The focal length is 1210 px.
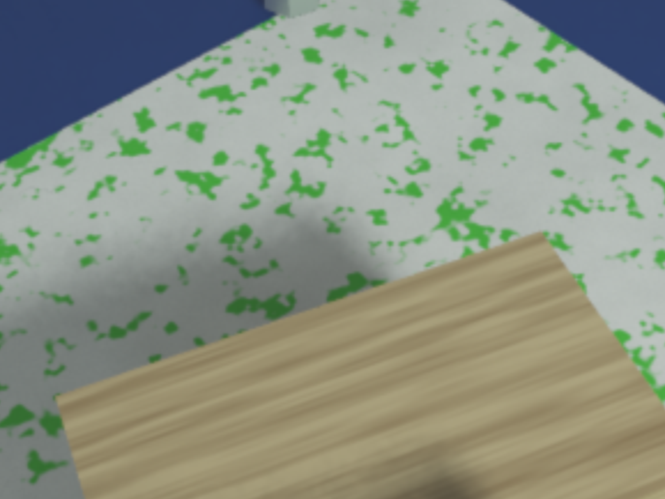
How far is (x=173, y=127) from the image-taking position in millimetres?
330

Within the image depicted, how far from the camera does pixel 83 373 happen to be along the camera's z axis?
0.913 ft

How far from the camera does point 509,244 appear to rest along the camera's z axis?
21.9 centimetres

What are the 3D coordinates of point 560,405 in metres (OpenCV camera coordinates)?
(0.037, 0.025, 0.196)

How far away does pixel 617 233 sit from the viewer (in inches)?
11.81

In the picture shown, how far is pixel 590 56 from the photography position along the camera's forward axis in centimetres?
34.4

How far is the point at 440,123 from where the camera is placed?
12.90 inches

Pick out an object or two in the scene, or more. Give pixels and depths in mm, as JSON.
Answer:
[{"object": "block", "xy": [378, 497], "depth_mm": 187}]

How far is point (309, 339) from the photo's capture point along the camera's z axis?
0.207m

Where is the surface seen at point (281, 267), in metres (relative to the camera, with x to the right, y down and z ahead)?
(-0.012, 0.004, 0.297)

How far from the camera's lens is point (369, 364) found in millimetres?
203
